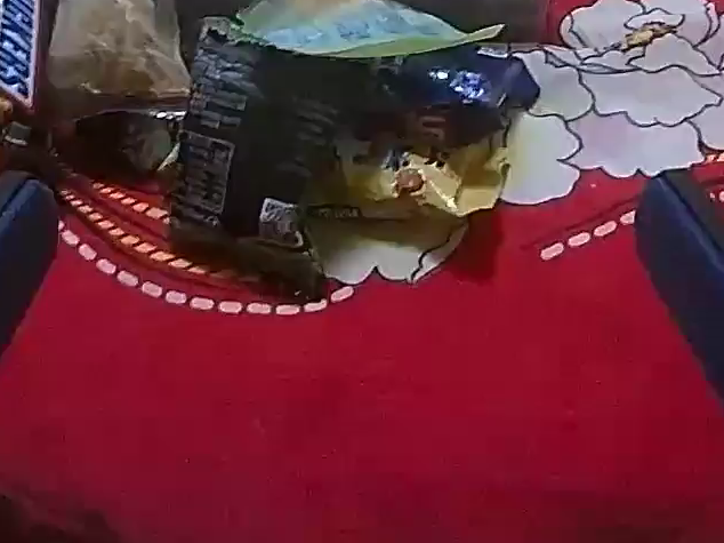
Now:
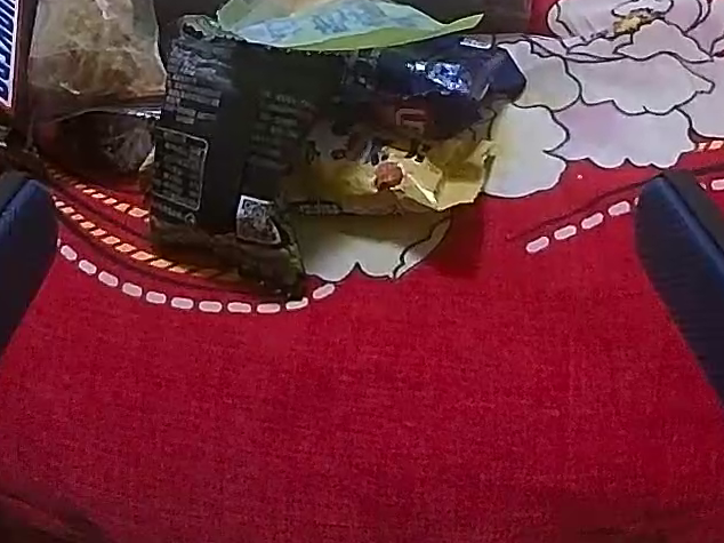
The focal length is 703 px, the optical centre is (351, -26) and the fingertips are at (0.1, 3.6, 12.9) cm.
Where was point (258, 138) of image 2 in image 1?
[284, 143]
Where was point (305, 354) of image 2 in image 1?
[323, 356]
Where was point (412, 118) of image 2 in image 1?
[433, 125]
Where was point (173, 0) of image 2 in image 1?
[192, 2]
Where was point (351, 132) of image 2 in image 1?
[373, 138]
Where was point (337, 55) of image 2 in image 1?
[361, 62]
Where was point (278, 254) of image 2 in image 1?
[299, 257]
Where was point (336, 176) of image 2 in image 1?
[357, 181]
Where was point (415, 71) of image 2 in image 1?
[437, 79]
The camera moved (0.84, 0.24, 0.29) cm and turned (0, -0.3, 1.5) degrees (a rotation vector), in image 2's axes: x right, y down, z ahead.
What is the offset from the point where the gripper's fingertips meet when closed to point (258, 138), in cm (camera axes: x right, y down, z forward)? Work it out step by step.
Same point in image 1: (284, 143)
Lens distortion: small
Corrected for the turn = (284, 143) rotated by (0, 0.3, -1.5) degrees = (292, 145)
Parallax in x = 292 - 258 = 34 px
Pixels from centre = 292 - 351 = -59 px
Depth = (focal length * move right - pixels from centre * move ahead) / parallax = (703 * 0.84 - (-59) * 0.29) / 34 = (590.52 - (-17.11)) / 34 = 607.63 / 34 = 17.9 cm
Right of the camera = (x - centre x) * depth / focal length = (258 - 351) * 17.9 / 703 = -2.4 cm
Down from the camera = (y - centre y) * depth / focal length = (138 - (-26)) * 17.9 / 703 = 4.2 cm
From the fingertips = (right, down, depth) - fingertips = (-2.4, 4.2, 17.9) - (0.1, 3.6, 12.9) = (-2.5, 0.6, 5.0) cm
Between the fingers? no
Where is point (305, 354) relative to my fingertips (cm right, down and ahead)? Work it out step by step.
Same point in image 1: (323, 356)
Lens distortion: too large to triangulate
Estimated depth ~ 16.9 cm
Right of the camera ~ -1.2 cm
Down from the camera ~ 10.2 cm
From the fingertips = (right, down, depth) - fingertips = (-1.2, 10.2, 16.9) - (0.1, 3.6, 12.9) = (-1.3, 6.6, 4.0) cm
Between the fingers? no
